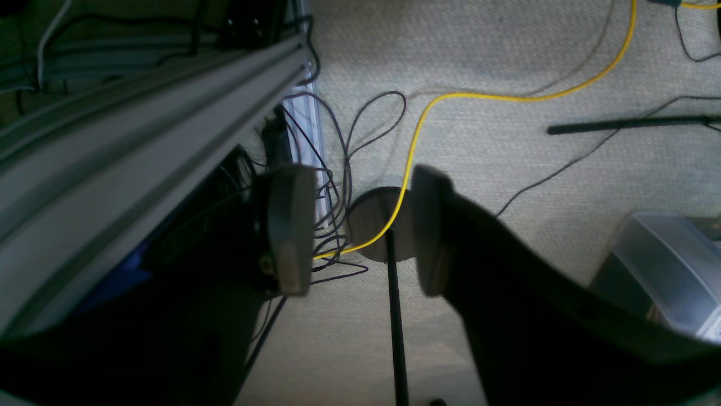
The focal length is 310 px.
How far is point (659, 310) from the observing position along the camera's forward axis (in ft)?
2.196

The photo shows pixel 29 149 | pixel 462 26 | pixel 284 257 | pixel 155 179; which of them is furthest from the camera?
pixel 462 26

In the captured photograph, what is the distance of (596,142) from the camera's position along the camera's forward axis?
0.650m

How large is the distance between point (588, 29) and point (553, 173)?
290 millimetres

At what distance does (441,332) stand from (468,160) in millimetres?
660

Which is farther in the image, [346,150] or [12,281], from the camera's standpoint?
[346,150]

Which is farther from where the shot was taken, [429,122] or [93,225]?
[429,122]

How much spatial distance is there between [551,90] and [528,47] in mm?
99

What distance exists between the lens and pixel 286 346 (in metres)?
1.140

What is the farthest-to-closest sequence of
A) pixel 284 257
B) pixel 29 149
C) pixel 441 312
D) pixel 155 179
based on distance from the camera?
pixel 441 312
pixel 155 179
pixel 29 149
pixel 284 257

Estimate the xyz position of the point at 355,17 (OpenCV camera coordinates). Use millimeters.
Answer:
(-9, -322, 534)

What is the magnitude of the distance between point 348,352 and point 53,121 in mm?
1178

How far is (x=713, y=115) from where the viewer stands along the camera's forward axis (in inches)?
23.98

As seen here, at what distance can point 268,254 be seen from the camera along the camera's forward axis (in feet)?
0.285

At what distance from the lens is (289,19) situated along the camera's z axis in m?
0.424

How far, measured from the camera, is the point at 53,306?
12.1 cm

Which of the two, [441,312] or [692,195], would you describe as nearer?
[692,195]

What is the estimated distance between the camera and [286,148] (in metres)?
0.616

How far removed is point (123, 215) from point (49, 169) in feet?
0.123

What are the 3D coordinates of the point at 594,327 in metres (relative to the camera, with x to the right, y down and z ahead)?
(0.037, 0.020, 0.048)

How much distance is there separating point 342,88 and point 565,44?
16.16 inches

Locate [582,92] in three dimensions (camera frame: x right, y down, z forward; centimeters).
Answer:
(42.8, -21.5, 59.3)

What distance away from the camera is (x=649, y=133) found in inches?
25.04
